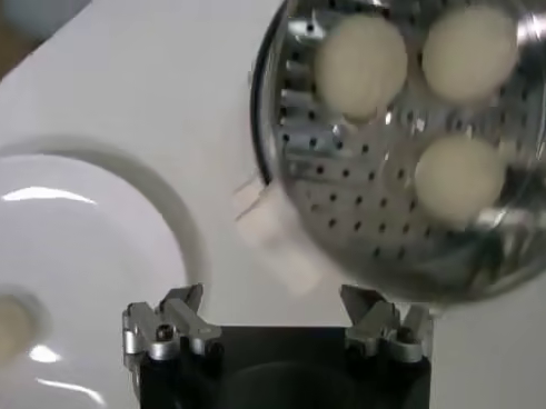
Operator: Which is nearer in depth, the plate seen at <63, 256> or the steamer seen at <363, 189>? Use a full sentence.
Robot: Of the two, the plate seen at <63, 256> and the steamer seen at <363, 189>, the one nearest the camera is the steamer.
Operator: How long would a straight line from the steamer seen at <363, 189> to the plate seen at <63, 256> be, in cm? Use a full sentence.
Robot: As the crow flies, the steamer seen at <363, 189> to the plate seen at <63, 256> is 34.8 cm.
Operator: Depth to the spot at <522, 163>, please. In cm, please. Use a full sentence.
Robot: The spot at <522, 163> appears at a camera distance of 36.5 cm.
Operator: Checking: how far is the spot at <465, 121> from my camera right now, in cm? Use a full sentence.
Robot: The range from the camera to the spot at <465, 121> is 35.1 cm.
Operator: Work out how far the spot at <33, 68> is from the camera's viewpoint. In cm, please. Use a full sentence.
Robot: The depth of the spot at <33, 68> is 39.5 cm.
Operator: I want to know how far the spot at <200, 201> is from the camera. In cm, please. Use a full sentence.
Robot: From where the picture was taken, the spot at <200, 201> is about 45.2 cm away.
Operator: Which is closer to the camera if you compare the spot at <56, 216> and the spot at <374, 343>? Use a full sentence.
Robot: Weighing the spot at <56, 216> against the spot at <374, 343> for camera distance, the nearer is the spot at <374, 343>.
